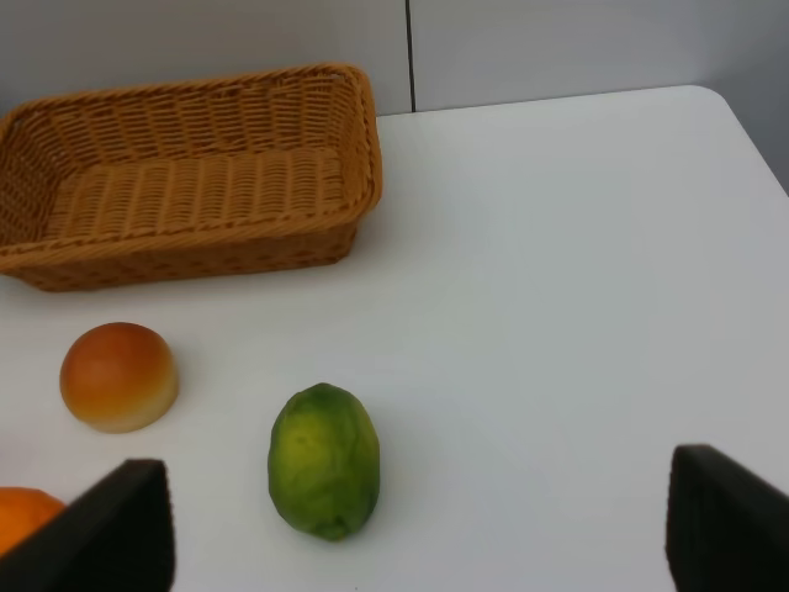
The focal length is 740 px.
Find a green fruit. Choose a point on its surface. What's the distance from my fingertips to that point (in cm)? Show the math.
Where the fingertips would meet: at (421, 492), depth ≈ 12.0 cm
Green fruit: at (324, 461), depth ≈ 36.9 cm
Ahead = object depth − fingertip depth = 36.9 − 12.0 = 24.9 cm
Right of the fingertips ≈ -3.8 cm
Down from the fingertips ≈ 4.9 cm
Straight-line distance = √(ahead² + right² + down²) = √(24.9² + (-3.8)² + 4.9²) = 25.7 cm
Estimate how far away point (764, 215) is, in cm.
54.6
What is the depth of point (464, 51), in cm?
63.8
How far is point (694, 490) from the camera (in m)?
0.108
